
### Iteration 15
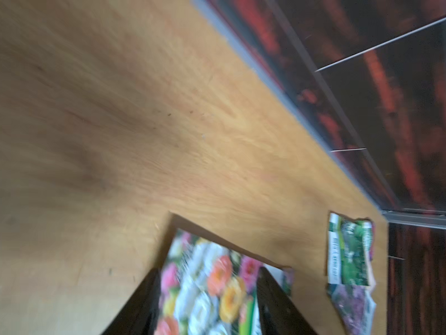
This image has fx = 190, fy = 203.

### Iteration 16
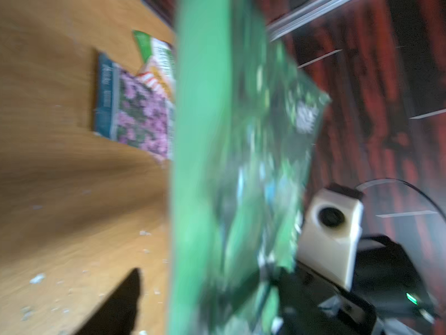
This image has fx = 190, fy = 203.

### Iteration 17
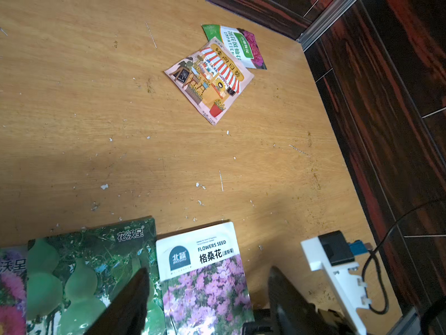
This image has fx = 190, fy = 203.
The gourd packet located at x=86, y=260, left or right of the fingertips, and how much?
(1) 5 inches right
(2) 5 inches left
(2) 5 inches left
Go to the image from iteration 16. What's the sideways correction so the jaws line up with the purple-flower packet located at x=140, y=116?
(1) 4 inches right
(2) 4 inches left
(2) 4 inches left
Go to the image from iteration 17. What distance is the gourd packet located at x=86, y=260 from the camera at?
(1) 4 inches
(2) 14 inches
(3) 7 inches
(3) 7 inches
